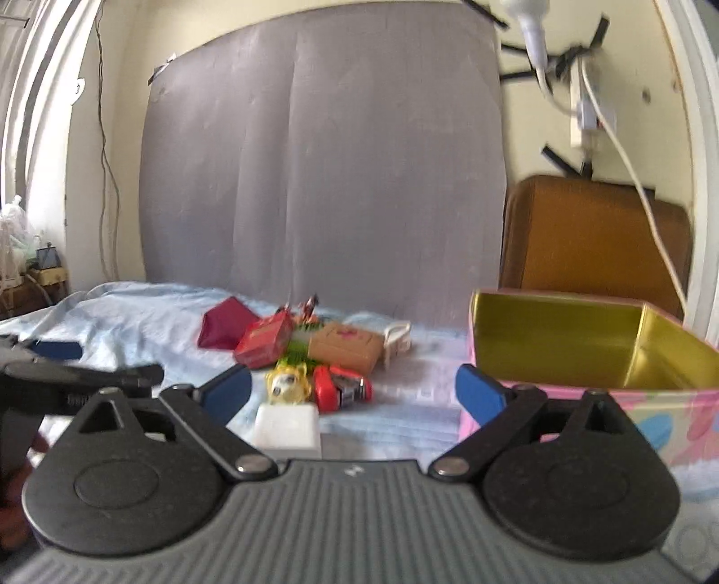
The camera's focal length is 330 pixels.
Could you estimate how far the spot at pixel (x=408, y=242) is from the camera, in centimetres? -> 50.0 centimetres
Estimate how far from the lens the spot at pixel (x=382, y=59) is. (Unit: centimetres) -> 44.2 centimetres
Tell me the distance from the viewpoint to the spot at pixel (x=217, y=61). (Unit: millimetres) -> 514 millimetres
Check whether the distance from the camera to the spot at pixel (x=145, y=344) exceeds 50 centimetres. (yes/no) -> no
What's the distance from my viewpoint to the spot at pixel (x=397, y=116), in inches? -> 18.1 inches
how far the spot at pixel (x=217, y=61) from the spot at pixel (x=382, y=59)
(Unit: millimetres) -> 342 millimetres
